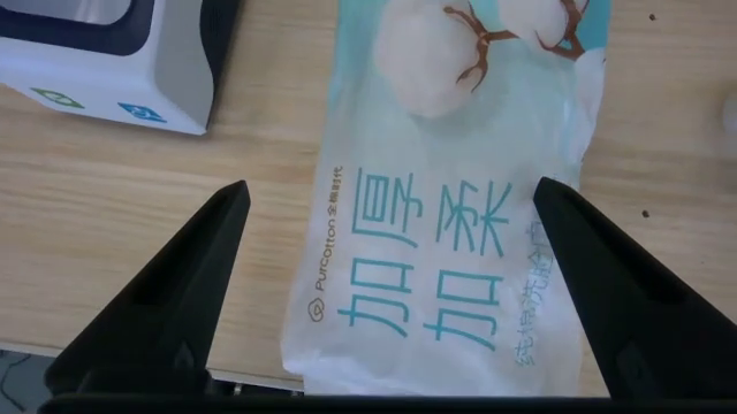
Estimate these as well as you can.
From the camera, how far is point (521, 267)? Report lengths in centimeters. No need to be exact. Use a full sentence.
Along the camera's viewing axis, point (521, 267) is 13 cm out.

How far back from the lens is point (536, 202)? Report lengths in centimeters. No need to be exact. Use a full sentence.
The z-distance from the camera to point (536, 202) is 12 cm.

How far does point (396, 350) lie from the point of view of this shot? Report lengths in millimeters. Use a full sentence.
The camera sees point (396, 350) at a depth of 126 mm.

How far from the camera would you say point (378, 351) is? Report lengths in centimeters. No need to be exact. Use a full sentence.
The range from the camera to point (378, 351) is 13 cm.

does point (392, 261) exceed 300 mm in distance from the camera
No

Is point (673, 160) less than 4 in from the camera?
No

